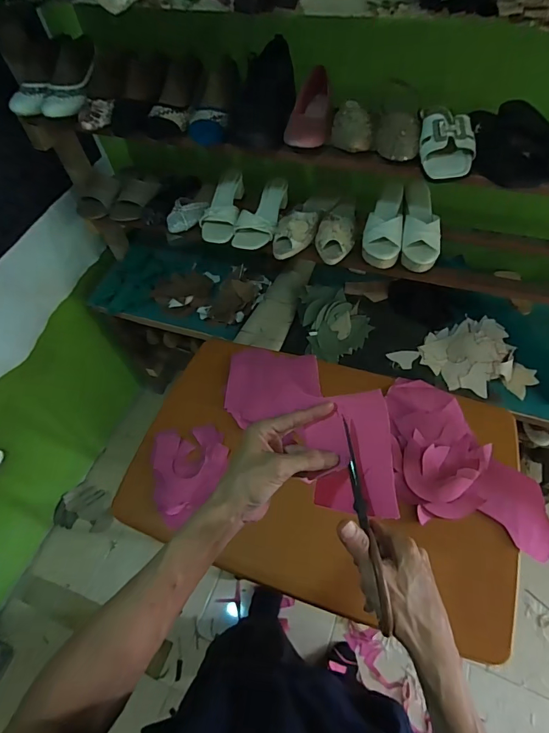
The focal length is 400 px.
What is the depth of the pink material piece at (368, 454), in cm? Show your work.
Edges: (366, 392), (379, 519)
Physical span parallel to the image plane ≈ 13.7 cm
Span in the image = √((379 - 366)² + (519 - 392)²) = 128 px
Distance = focal length × physical span / span in the image = 400 × 13.7 / 128 = 42.8 cm
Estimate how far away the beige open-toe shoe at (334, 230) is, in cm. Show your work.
Edges: (337, 203), (337, 264)
Physical span parallel to the image plane ≈ 14.5 cm
Span in the image = 264 - 203 = 61 px
Distance = focal length × physical span / span in the image = 400 × 14.5 / 61 = 95.1 cm
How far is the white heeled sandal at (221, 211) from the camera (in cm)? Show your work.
Edges: (232, 170), (212, 243)
Physical span parallel to the image plane ≈ 19.1 cm
Span in the image = √((232 - 212)² + (243 - 170)²) = 76 px
Distance = focal length × physical span / span in the image = 400 × 19.1 / 76 = 100.5 cm
